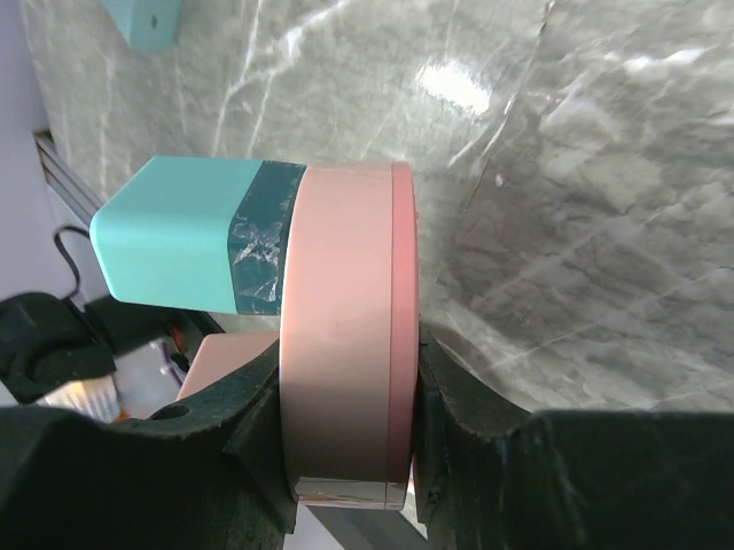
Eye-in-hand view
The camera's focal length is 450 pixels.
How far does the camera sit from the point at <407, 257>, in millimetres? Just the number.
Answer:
95
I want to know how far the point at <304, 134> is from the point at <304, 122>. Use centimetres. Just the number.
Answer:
0.6
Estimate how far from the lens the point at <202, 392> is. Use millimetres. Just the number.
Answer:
86
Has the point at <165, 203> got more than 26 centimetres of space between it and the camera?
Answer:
No
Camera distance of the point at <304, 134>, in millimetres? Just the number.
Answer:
232
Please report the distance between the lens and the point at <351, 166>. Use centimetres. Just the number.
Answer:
11.8
